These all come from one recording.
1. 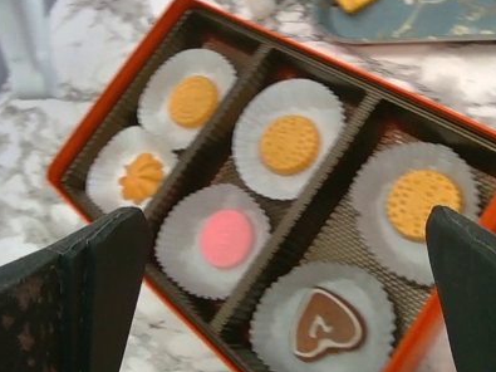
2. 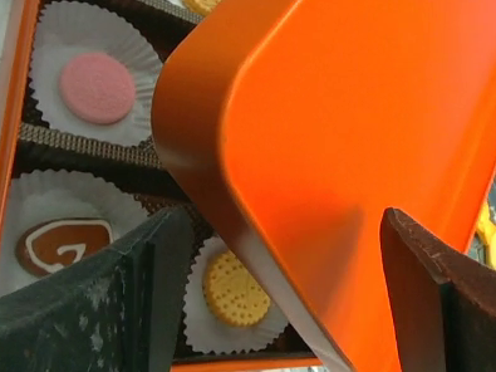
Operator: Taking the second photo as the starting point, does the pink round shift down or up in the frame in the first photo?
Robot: down
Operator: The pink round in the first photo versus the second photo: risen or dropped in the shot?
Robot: dropped
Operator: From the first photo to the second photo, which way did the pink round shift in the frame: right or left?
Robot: left
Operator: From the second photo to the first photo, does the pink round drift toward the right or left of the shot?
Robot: right
